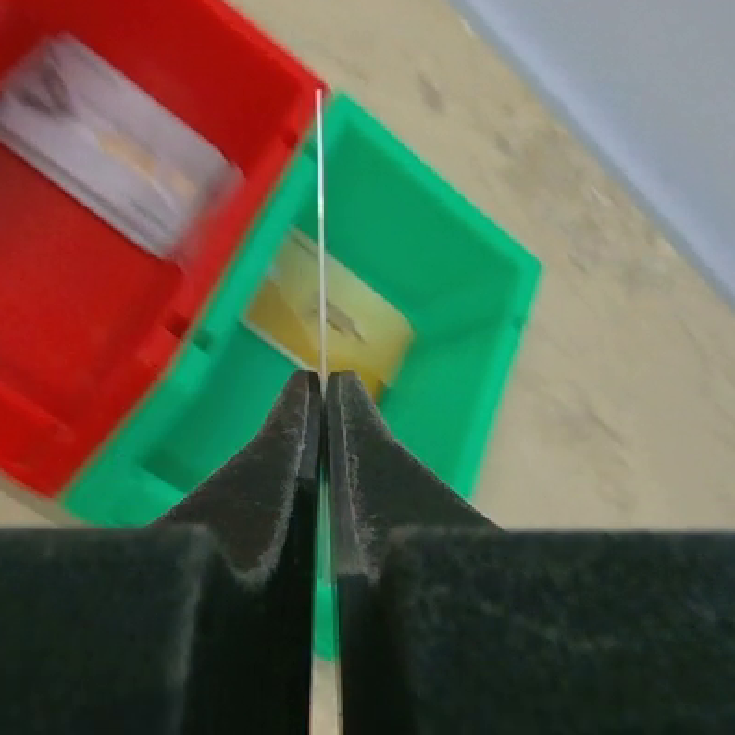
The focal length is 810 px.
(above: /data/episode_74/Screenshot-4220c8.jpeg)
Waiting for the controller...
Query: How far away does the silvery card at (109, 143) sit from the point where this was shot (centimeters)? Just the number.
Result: 33.5
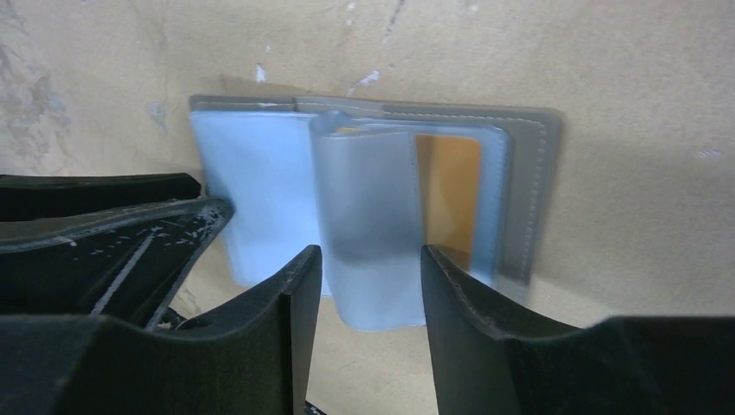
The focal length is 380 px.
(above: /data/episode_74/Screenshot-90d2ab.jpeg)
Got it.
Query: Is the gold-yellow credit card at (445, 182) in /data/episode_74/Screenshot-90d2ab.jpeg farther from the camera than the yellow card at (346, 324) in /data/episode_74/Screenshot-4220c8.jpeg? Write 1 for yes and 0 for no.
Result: 0
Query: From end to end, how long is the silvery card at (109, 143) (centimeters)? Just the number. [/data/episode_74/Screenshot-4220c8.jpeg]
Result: 9.3
